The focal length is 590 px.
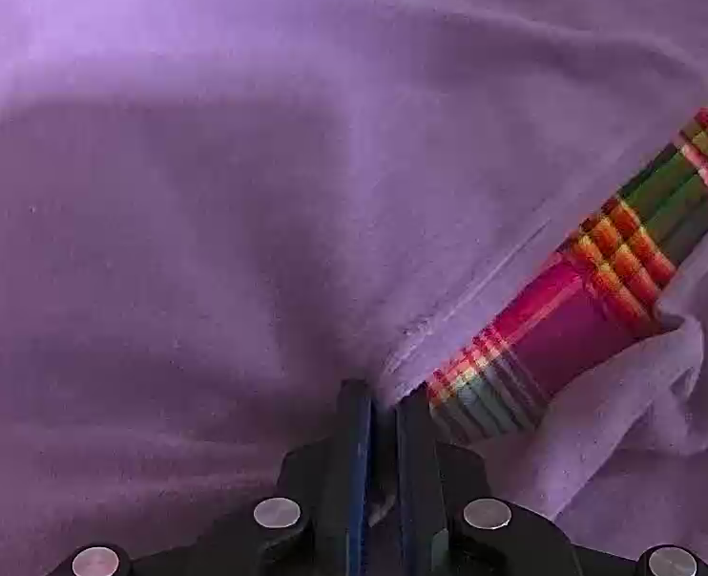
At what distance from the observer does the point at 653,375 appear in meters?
0.129

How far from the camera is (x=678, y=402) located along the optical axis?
5.39 inches

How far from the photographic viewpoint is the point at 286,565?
0.254 ft

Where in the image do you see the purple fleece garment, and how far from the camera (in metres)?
(203, 123), 0.157 metres

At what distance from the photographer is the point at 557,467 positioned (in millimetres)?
121

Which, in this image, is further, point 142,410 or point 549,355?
point 549,355

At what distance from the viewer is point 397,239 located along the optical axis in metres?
0.156

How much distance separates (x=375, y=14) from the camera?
17.9 centimetres

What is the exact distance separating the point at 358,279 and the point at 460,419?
4.4 cm

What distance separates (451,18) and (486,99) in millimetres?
33

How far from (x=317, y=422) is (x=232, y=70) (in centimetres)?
10.3

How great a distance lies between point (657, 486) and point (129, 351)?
0.140 meters

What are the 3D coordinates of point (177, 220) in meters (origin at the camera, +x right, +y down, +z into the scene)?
(-0.046, -0.017, 0.147)

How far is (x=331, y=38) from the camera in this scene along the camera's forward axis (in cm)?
17.3

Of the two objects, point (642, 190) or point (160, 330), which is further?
point (642, 190)

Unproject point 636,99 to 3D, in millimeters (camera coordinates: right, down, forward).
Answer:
(103, -68, 190)

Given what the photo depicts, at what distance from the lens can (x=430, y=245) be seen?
0.516 feet
